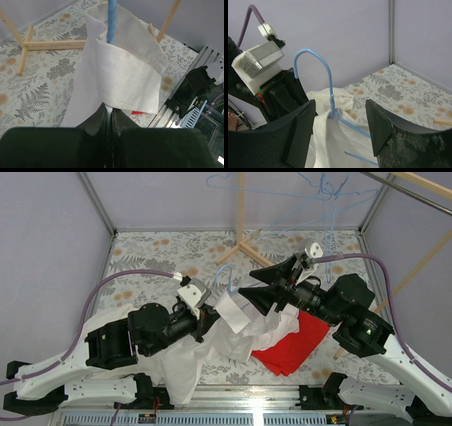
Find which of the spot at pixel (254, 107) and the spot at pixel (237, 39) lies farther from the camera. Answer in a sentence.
The spot at pixel (254, 107), it's more distant.
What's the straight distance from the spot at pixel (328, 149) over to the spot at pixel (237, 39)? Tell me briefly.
About 64.2 cm, straight-line.
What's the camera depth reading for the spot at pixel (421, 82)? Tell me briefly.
Close to 78.1 cm.
